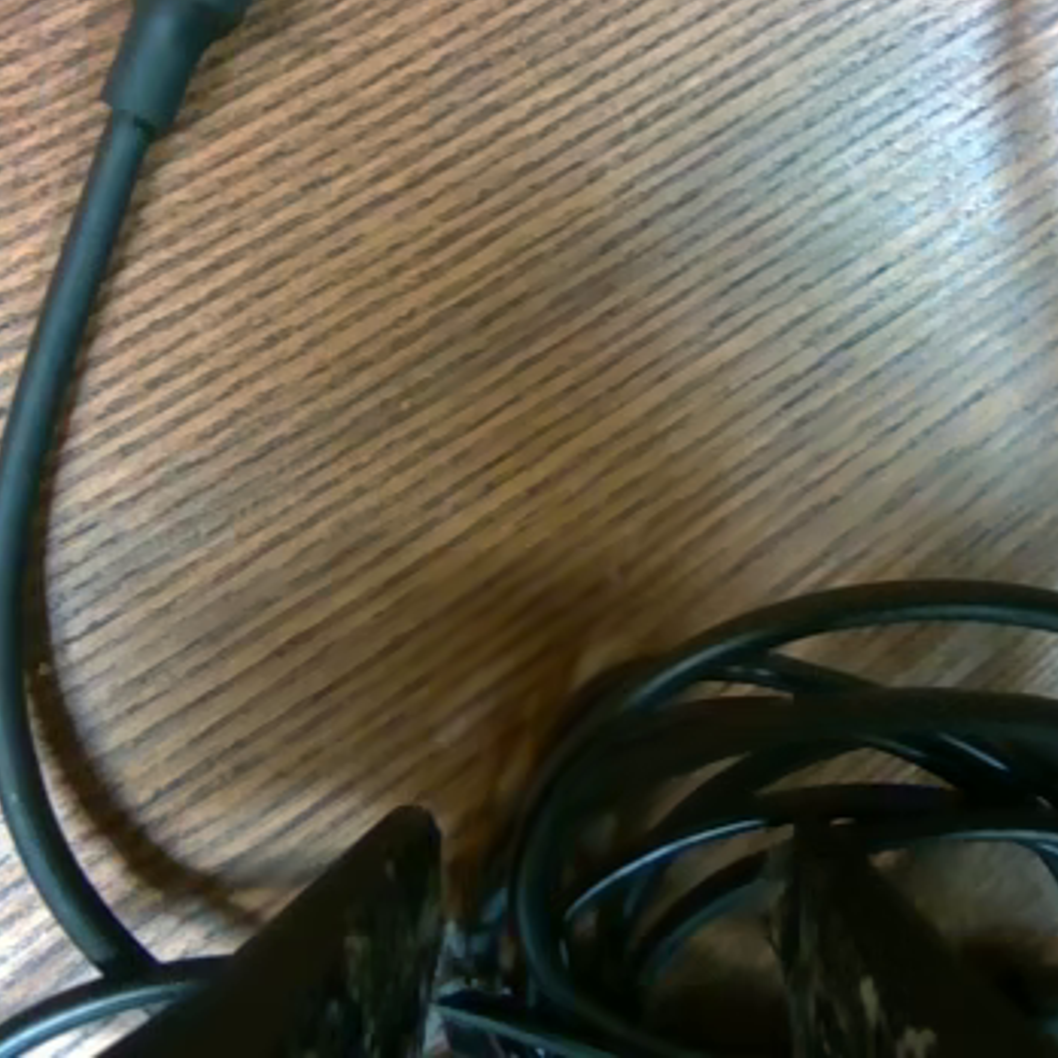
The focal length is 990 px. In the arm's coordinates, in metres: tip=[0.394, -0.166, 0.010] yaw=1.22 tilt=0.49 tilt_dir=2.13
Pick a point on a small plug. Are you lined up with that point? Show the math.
Small plug: pixel (159, 34)
Going straight down, the gripper lands at: (583, 819)
Gap right in the image ≈ -0.040 m
Gap up in the image ≈ 0.077 m
Image right, in the arm's axes = (cos(yaw), sin(yaw)) = (cos(1.22), sin(1.22)) = (0.344, 0.939)
Image up, in the arm's axes = (-sin(yaw), cos(yaw)) = (-0.939, 0.344)
Move = gap right · image right + gap up · image up = -0.040 · (0.344, 0.939) + 0.077 · (-0.939, 0.344) = (-0.086, -0.011) m
New position = tip + move = (0.394, -0.166) + (-0.086, -0.011) = (0.308, -0.177) m
Length of the move = √((-0.086)² + (-0.011)²) = 0.087 m
Lined up (within 0.02 m)? 0.087 ≥ 0.02, so no
